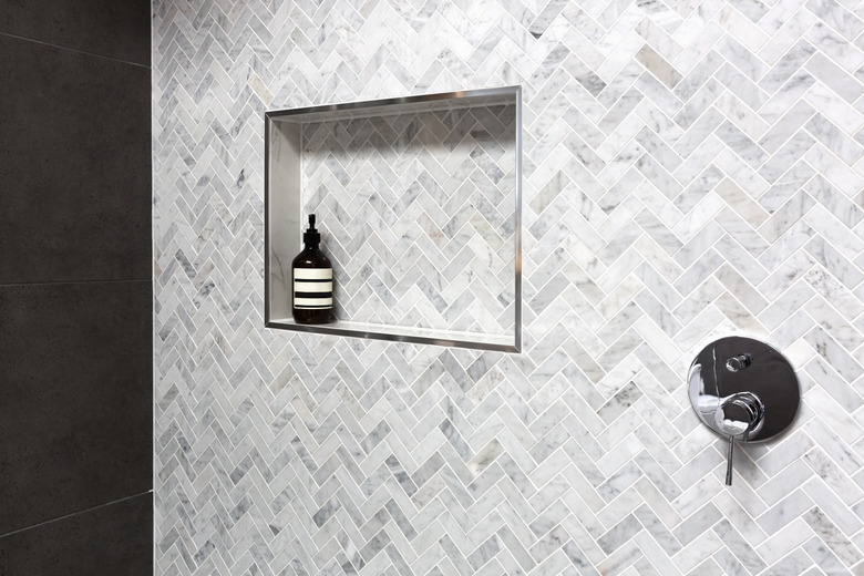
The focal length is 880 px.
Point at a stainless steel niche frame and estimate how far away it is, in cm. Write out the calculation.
Pixel: (292, 213)
Opposite edges: (266, 166), (521, 284)
Size in the image = √((521 − 266)² + (284 − 166)²) = 281 px
Real size ≈ 50.3 cm
Distance = focal length × real size / size in the image = 880 × 50.3 / 281 = 157.5 cm
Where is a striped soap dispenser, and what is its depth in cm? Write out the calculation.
Pixel: (312, 281)
Opposite edges: (310, 214), (312, 324)
Size in the image = √((312 − 310)² + (324 − 214)²) = 110 px
Real size ≈ 19.4 cm
Distance = focal length × real size / size in the image = 880 × 19.4 / 110 = 155.2 cm
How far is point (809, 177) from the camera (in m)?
1.123
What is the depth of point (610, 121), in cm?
122.7
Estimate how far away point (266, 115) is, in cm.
155.9
